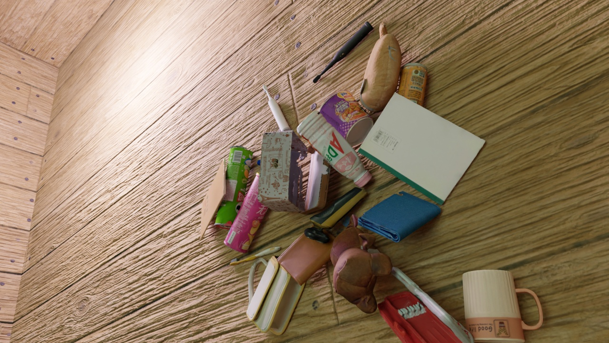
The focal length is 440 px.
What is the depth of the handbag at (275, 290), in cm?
106.7
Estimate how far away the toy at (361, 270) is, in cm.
86.4
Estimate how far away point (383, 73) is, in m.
0.954
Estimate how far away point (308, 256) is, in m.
0.985
